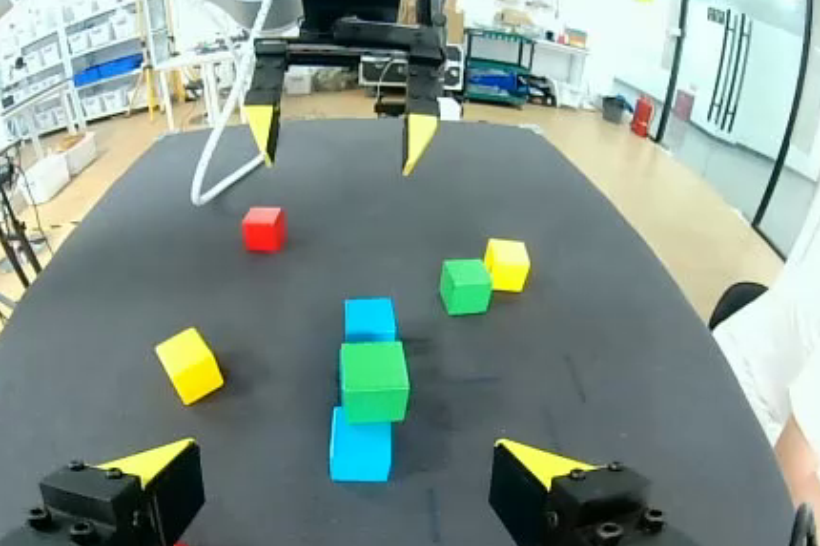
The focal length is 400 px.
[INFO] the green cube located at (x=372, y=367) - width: 30 mm
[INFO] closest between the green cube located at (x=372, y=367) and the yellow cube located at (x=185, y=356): The green cube
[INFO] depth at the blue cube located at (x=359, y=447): 187 mm
